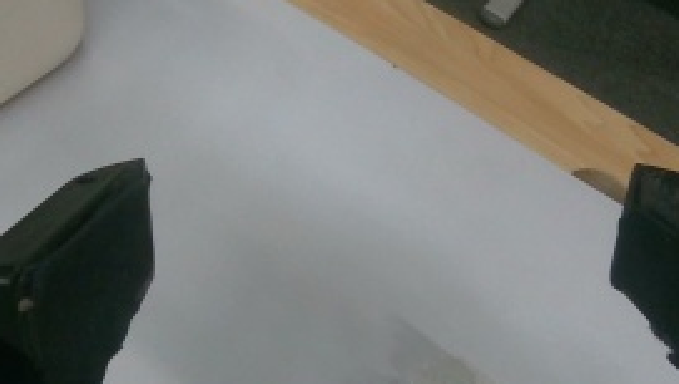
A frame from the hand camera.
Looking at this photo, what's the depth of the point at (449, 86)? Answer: 14.6 inches
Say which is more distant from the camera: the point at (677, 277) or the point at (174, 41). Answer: the point at (174, 41)
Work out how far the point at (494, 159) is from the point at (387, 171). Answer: 2.7 inches
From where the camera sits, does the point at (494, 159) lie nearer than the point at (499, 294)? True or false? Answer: false
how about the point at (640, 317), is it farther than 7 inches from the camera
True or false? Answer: true
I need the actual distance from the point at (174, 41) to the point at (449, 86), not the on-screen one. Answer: 7.2 inches
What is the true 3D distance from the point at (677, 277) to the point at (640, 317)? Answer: 9.4 inches
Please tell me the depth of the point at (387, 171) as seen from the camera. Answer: 11.7 inches
